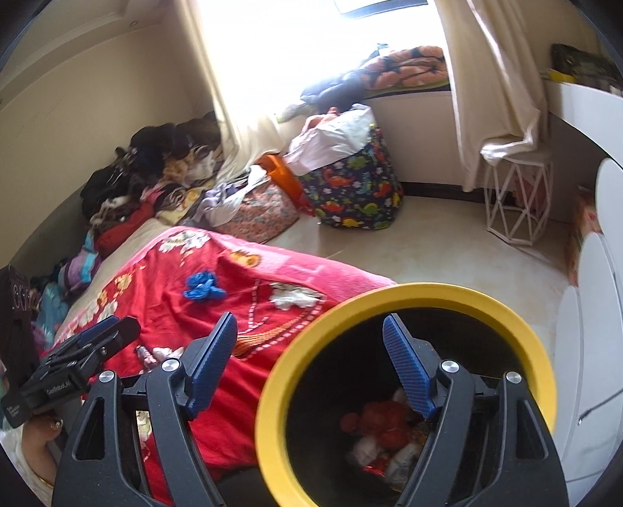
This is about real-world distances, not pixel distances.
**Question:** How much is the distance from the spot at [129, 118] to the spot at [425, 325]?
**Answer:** Roughly 284.0 cm.

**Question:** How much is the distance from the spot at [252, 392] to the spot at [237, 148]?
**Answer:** Roughly 174.6 cm.

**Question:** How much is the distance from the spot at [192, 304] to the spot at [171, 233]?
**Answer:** Roughly 50.1 cm.

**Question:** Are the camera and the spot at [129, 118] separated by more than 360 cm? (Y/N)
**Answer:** N

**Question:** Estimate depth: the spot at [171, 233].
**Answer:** Roughly 76.5 cm from the viewpoint.

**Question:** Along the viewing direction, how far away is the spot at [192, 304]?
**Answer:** Looks like 39.0 cm.

